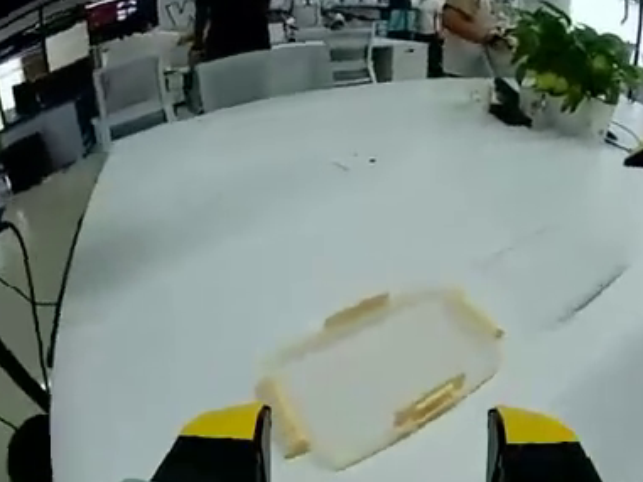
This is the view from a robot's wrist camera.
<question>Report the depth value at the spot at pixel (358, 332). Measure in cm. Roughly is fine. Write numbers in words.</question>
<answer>thirty centimetres</answer>
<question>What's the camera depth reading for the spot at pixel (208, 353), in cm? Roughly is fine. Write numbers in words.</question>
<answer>thirty centimetres</answer>
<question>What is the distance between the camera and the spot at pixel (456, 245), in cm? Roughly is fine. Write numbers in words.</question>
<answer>thirty-nine centimetres</answer>
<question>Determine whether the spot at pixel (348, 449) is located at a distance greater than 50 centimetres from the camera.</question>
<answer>no</answer>
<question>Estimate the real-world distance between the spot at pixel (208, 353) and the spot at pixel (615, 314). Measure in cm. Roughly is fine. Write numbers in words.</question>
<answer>forty centimetres</answer>
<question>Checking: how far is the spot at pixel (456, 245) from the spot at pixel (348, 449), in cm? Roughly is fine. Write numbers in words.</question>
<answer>twenty-six centimetres</answer>
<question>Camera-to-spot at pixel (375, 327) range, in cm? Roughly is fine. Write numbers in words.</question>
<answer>thirty centimetres</answer>
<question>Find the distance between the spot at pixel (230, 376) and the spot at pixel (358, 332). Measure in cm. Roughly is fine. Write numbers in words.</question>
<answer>twelve centimetres</answer>
